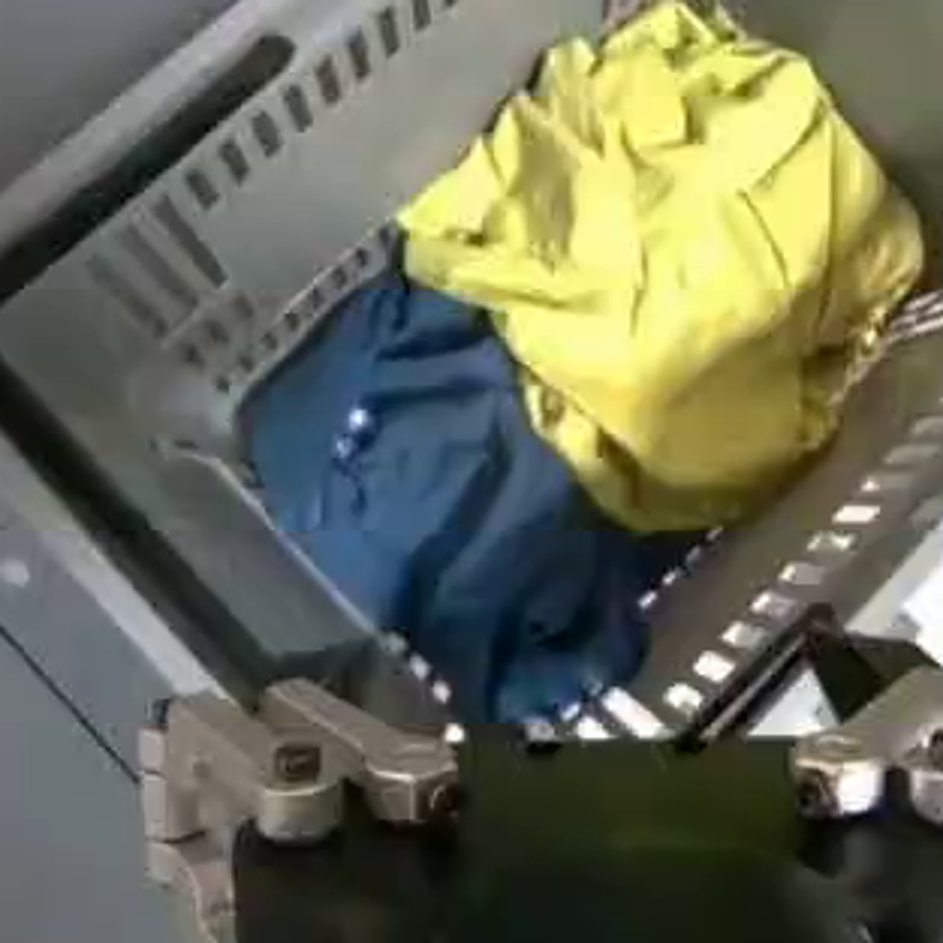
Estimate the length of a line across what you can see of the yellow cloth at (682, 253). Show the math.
True size ≈ 21.6 cm
Opposite edges: (526, 382), (845, 120)
Size in the image = √((845 - 526)² + (382 - 120)²) = 413 px
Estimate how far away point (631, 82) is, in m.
0.48
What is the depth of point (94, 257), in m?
0.35
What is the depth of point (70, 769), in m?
0.50
